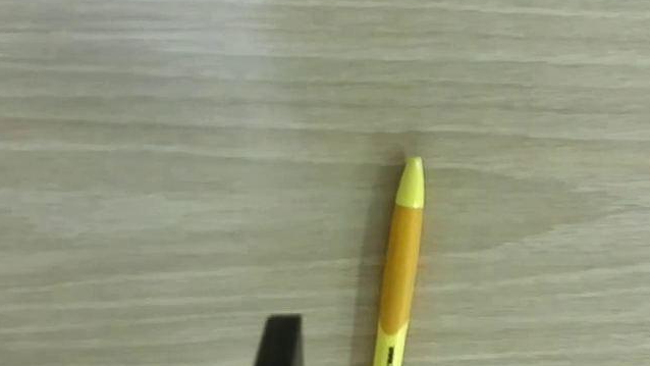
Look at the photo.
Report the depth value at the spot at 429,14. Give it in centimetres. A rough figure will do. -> 23 centimetres.
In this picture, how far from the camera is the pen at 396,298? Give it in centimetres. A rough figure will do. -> 25 centimetres.
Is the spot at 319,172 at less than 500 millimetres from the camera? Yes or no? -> Yes.
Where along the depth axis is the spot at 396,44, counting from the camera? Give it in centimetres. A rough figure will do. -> 24 centimetres.
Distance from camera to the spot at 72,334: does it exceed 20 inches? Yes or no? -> No.
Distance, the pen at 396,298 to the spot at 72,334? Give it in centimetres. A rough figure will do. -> 11 centimetres.
